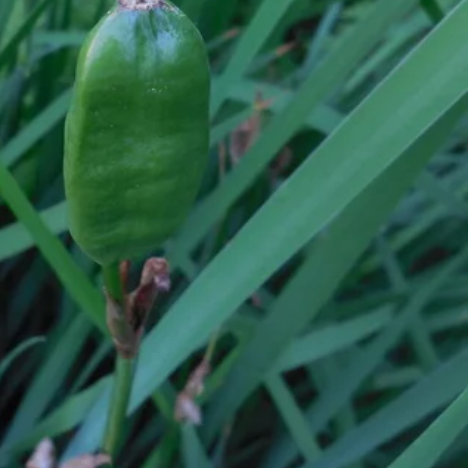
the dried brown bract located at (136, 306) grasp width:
1.0 cm
